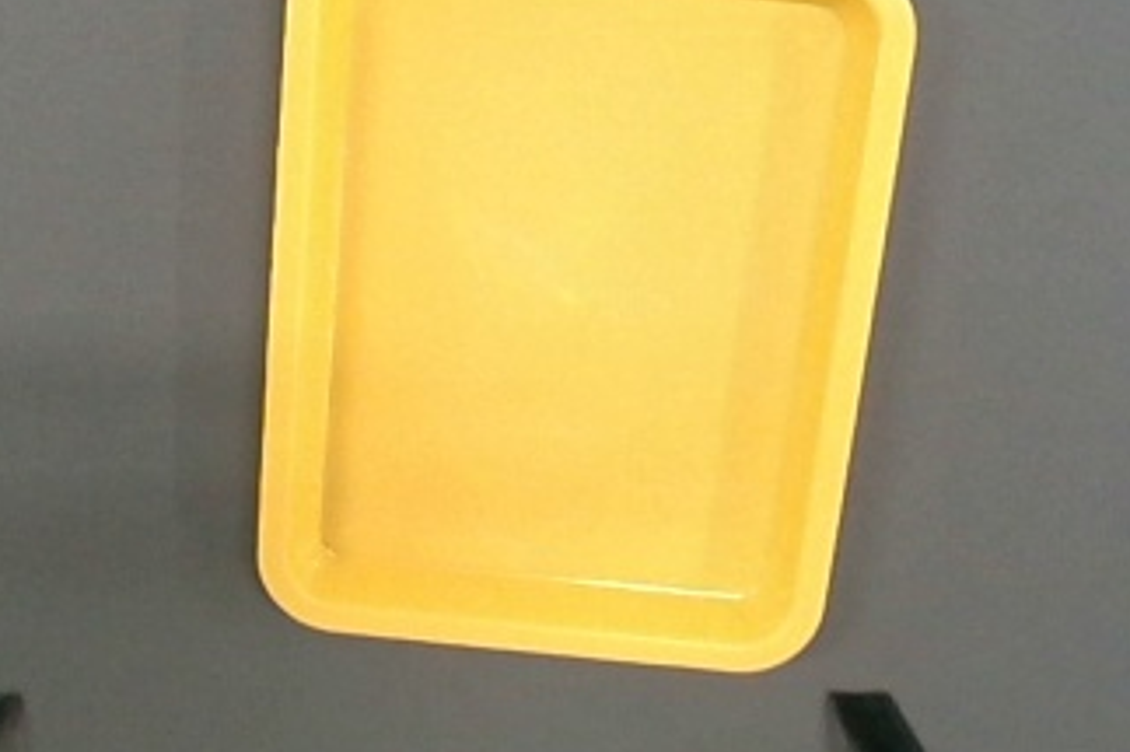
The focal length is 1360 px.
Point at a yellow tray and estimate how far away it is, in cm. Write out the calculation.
Position in the image: (585, 155)
Endpoints: (273, 260), (868, 320)
Apparent span = √((868 - 273)² + (320 - 260)²) = 598 px
Real span ≈ 26.4 cm
Depth = focal length × real span / apparent span = 1360 × 26.4 / 598 = 60.0 cm
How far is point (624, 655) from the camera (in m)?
0.64
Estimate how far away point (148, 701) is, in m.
0.69
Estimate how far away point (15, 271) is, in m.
0.64
